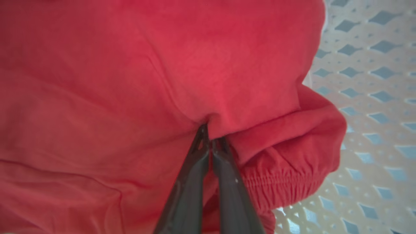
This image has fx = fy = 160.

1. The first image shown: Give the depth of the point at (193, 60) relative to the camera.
The camera is 89 millimeters from the point at (193, 60).
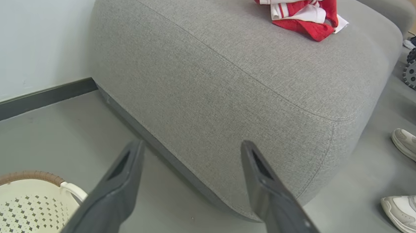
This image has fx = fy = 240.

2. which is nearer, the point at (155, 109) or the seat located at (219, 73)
The seat located at (219, 73) is the nearer one.
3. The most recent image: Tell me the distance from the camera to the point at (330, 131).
Around 338 millimeters.
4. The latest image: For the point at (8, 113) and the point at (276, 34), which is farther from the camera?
The point at (8, 113).
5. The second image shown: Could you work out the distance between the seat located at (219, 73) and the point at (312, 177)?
That's roughly 203 millimeters.
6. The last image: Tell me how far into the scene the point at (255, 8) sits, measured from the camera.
Its depth is about 472 millimeters.
